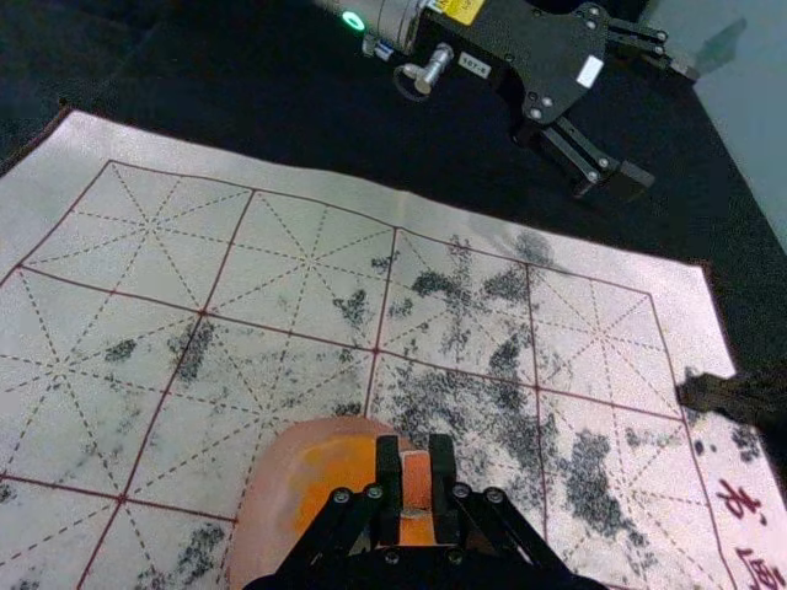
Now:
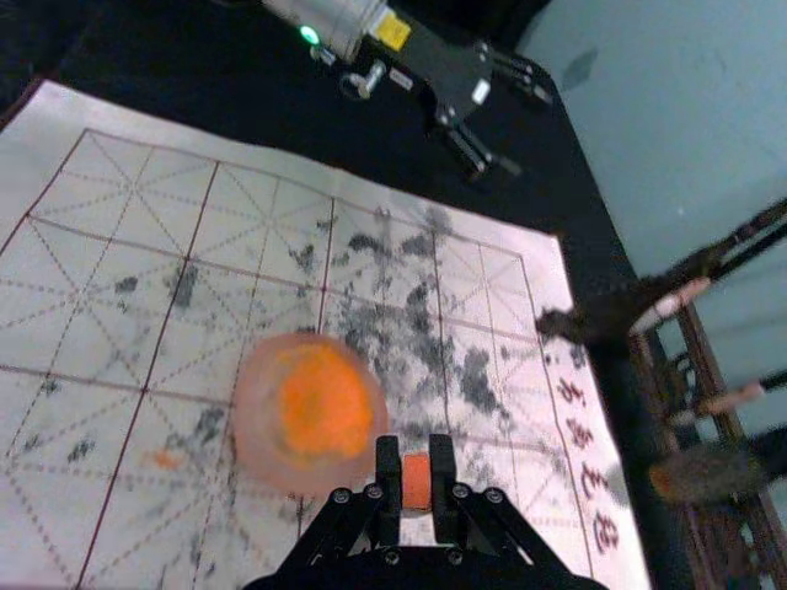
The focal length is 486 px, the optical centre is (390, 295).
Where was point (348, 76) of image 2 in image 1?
[402, 67]
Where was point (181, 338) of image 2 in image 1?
[179, 423]
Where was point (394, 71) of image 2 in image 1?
[464, 56]
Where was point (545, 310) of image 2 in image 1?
[690, 372]
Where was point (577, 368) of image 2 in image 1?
[746, 462]
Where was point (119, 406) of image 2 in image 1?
[84, 523]
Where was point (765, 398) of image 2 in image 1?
out of view
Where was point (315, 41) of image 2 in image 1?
[361, 27]
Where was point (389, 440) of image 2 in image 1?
on the gripper
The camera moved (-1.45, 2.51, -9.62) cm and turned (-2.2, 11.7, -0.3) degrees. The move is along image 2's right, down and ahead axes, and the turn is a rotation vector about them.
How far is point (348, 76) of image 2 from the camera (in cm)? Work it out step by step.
In image 1: (402, 67)
Lens distortion: small
Without the rotation = (402, 67) rotated by (2.2, -11.7, 0.3) degrees = (302, 40)
Disparity in x = 302 - 348 = -46 px
Pixels from centre = 302 - 390 = -88 px
Depth = (focal length · move right - pixels from centre · move ahead) / disparity = (486 · (-1.45) - (-88) · (-9.62)) / (-46) = (-704.7 - 846.56) / (-46) = -1551.26 / (-46) = 33.7 cm
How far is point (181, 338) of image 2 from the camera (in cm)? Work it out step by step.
In image 1: (179, 423)
Lens distortion: small
Without the rotation = (179, 423) rotated by (2.2, -11.7, 0.3) degrees = (50, 416)
Disparity in x = 50 - 181 = -131 px
Pixels from centre = 50 - 390 = -340 px
Depth = (focal length · move right - pixels from centre · move ahead) / disparity = (486 · (-1.45) - (-340) · (-9.62)) / (-131) = (-704.7 - 3270.8) / (-131) = -3975.5 / (-131) = 30.3 cm
